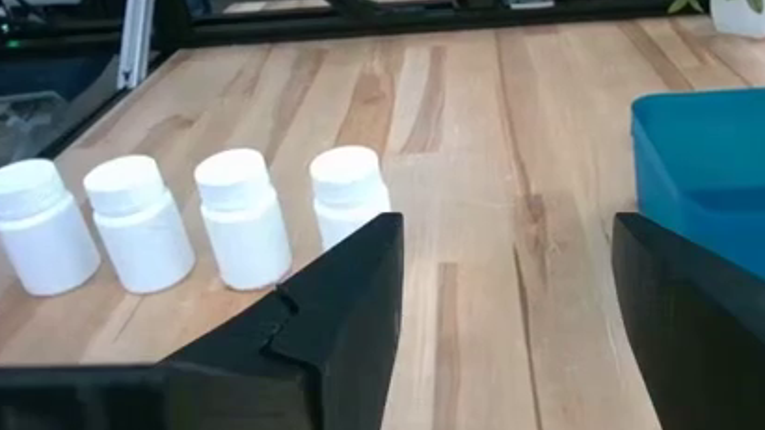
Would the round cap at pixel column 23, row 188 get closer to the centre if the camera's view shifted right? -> no
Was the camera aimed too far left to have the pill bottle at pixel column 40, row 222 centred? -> no
